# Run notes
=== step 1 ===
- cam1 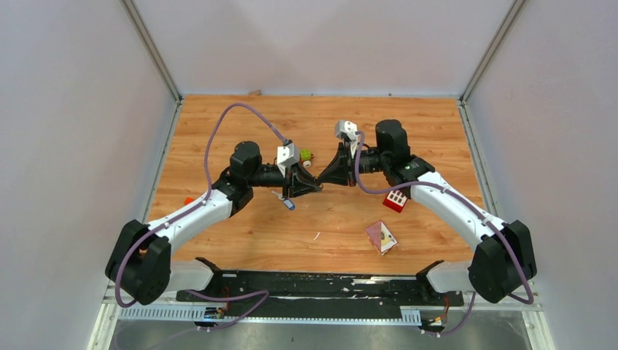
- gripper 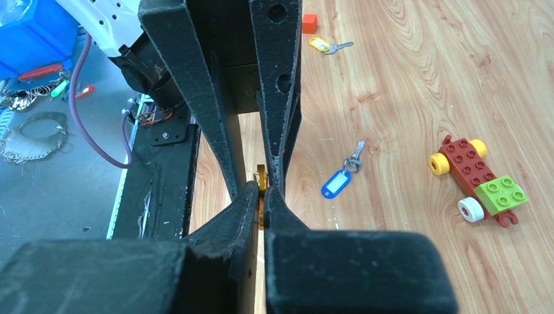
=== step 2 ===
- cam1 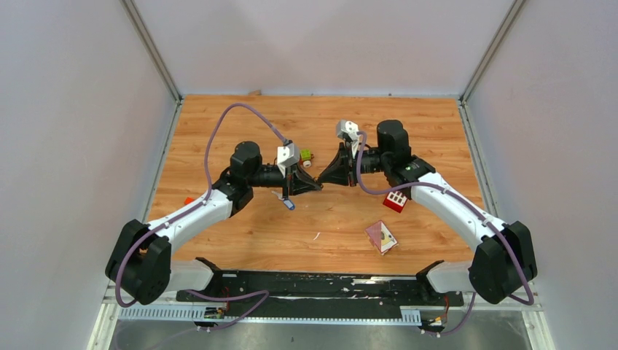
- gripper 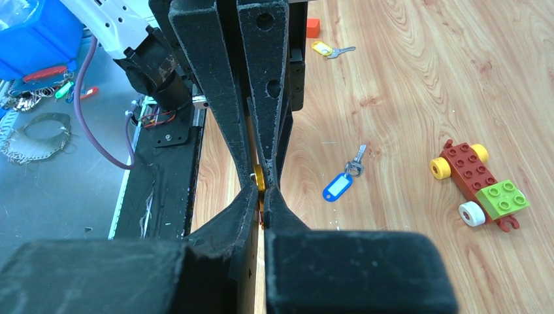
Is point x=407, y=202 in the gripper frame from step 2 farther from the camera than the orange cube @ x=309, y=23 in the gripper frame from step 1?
No
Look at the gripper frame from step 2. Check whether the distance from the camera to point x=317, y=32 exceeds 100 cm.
No
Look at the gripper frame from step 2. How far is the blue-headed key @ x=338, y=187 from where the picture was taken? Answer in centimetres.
38.8
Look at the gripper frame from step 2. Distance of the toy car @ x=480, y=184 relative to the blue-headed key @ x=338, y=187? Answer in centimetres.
16.5
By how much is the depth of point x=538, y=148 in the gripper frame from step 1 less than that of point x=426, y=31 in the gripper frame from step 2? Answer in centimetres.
13.8
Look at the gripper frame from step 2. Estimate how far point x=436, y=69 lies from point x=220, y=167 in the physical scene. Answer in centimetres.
38.0
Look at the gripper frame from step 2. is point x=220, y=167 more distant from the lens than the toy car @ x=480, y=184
Yes
